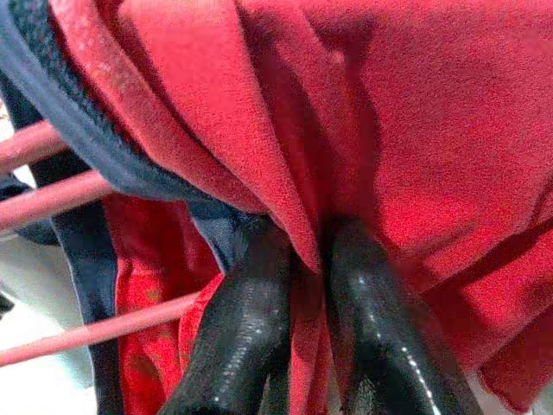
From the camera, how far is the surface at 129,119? 0.067 meters
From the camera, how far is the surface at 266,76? 0.069 meters
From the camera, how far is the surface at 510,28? 0.069 meters
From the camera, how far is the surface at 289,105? 0.073 meters
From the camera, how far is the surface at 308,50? 0.069 meters
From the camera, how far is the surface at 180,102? 0.065 meters
